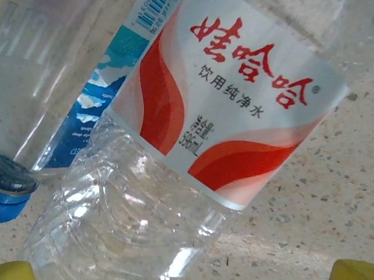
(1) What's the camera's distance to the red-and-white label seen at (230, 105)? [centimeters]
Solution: 8.3 centimetres
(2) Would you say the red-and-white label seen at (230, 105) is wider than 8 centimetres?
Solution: nope
